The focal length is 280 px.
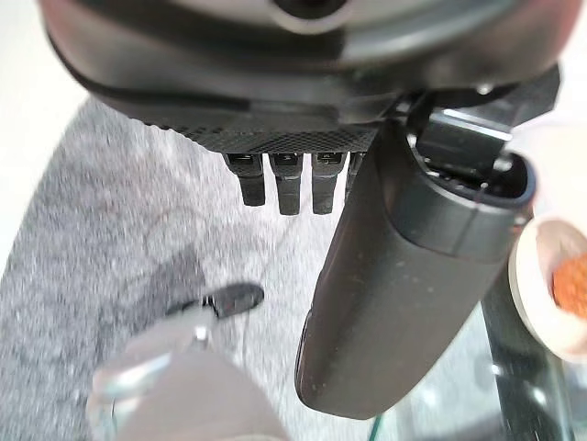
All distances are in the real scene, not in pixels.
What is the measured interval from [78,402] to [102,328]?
0.394ft

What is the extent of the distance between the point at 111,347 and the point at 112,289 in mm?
99

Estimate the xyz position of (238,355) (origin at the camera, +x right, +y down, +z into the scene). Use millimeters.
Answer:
(-136, 245, 554)

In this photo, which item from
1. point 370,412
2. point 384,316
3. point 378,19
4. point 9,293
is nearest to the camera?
point 378,19

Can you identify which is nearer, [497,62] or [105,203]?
[497,62]

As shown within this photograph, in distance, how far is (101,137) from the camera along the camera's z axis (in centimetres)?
52.1

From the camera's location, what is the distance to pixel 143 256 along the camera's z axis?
519mm

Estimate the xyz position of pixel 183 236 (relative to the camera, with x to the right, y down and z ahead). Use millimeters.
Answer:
(-242, 7, 549)

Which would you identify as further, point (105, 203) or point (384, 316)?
point (105, 203)

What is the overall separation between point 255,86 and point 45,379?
24.88 inches

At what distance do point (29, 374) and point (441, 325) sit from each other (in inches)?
25.28

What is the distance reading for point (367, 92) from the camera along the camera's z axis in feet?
0.159

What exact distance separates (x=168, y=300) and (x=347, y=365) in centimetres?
53.3

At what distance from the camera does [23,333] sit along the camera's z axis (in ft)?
1.448

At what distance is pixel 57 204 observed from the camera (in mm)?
484

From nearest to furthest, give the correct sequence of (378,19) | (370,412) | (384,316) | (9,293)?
(378,19) < (384,316) < (370,412) < (9,293)

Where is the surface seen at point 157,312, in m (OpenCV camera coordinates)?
(-0.275, 0.148, 0.513)

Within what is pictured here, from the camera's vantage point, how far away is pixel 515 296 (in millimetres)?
343

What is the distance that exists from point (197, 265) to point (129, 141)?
27.5 centimetres

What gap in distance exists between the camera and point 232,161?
0.399 ft

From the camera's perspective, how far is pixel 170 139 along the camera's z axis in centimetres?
56.3

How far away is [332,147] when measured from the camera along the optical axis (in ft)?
0.273

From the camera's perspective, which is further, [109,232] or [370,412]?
[109,232]
